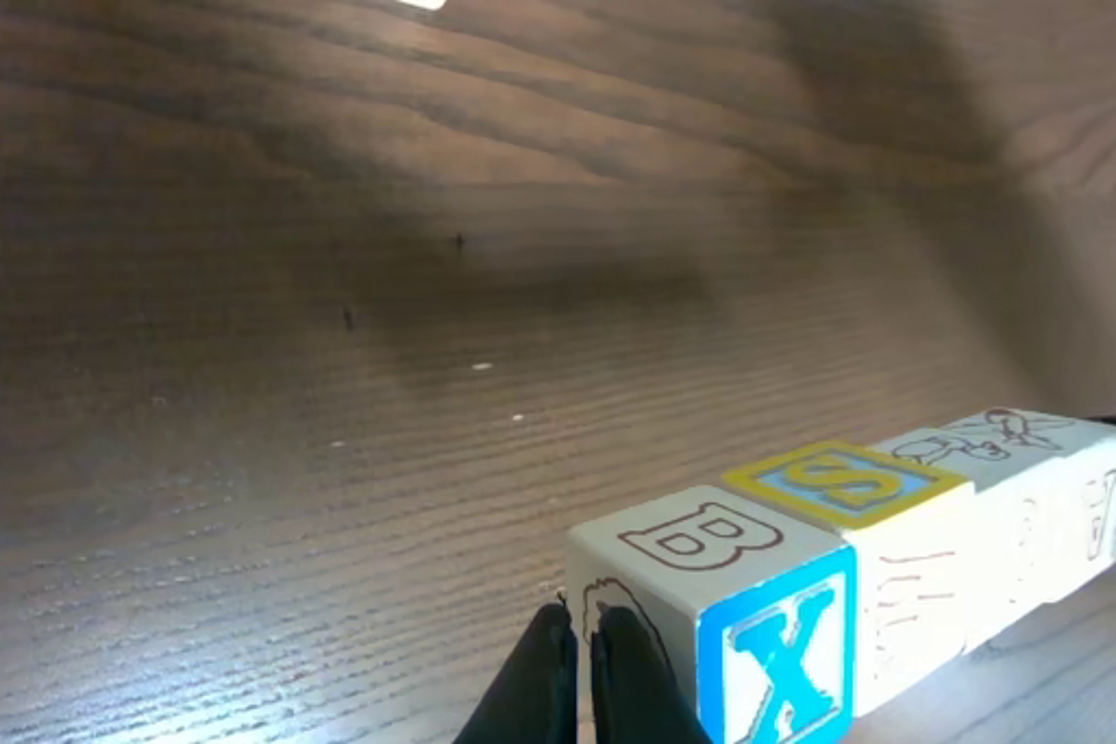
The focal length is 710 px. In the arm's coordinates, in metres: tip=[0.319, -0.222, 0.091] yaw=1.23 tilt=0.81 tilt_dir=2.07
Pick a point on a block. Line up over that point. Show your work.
Block: at (736, 579)
Going straight down, the gripper lands at: (357, 562)
Error right in the picture ≈ 0.009 m
Error up in the picture ≈ 0.010 m (measured parallel to the ground, though from here the point appears below the landing spot)
Picture right, in the arm's axes = (cos(yaw), sin(yaw)) = (cos(1.23), sin(1.23)) = (0.334, 0.942)
Picture up, in the arm's axes = (-sin(yaw), cos(yaw)) = (-0.942, 0.334)
Move = error right × picture right + error up × picture up = 0.009 × (0.334, 0.942) + 0.010 × (-0.942, 0.334) = (-0.006, 0.012) m
Goal = tip + move = (0.319, -0.222) + (-0.006, 0.012) = (0.313, -0.210) m
Distance to move = √((-0.006)² + 0.012²) = 0.013 m
Lined up before the move (within 0.02 m)? 0.013 < 0.02, so yes
